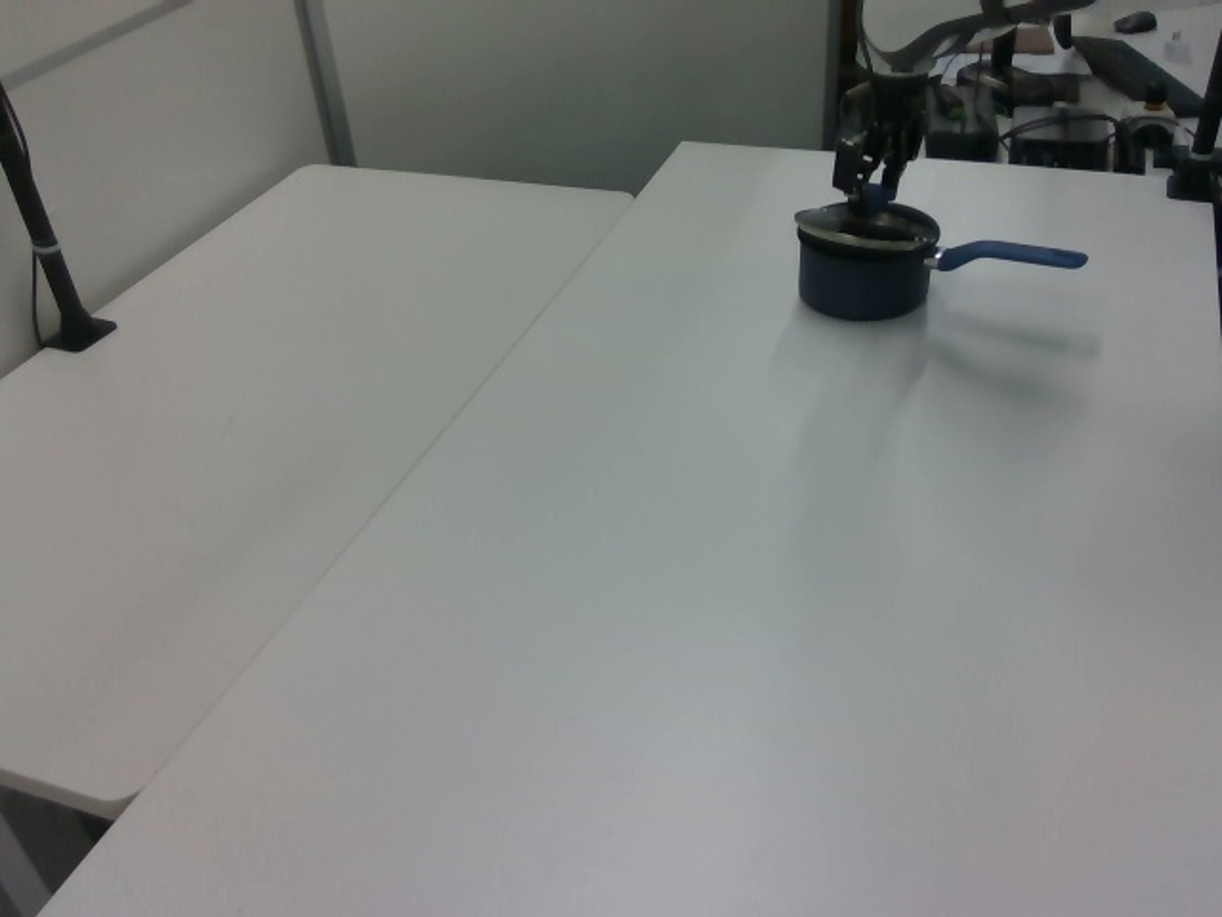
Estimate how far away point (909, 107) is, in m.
1.29
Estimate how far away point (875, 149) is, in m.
1.33
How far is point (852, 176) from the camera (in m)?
1.33
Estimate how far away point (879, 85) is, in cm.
127.7
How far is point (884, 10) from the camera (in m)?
1.11
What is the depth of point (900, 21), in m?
1.10
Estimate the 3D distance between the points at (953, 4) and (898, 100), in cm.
22.5
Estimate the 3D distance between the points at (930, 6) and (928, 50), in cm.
4.3
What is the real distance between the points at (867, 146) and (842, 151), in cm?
3.1
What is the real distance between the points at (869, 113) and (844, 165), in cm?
6.1
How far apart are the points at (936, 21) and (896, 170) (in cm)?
32.7
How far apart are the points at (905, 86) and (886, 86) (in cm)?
2.0
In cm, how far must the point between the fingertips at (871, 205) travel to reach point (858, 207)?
4.1
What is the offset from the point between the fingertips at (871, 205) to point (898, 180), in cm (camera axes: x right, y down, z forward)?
3.0, -2.8, -0.8
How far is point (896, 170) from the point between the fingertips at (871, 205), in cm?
4.9
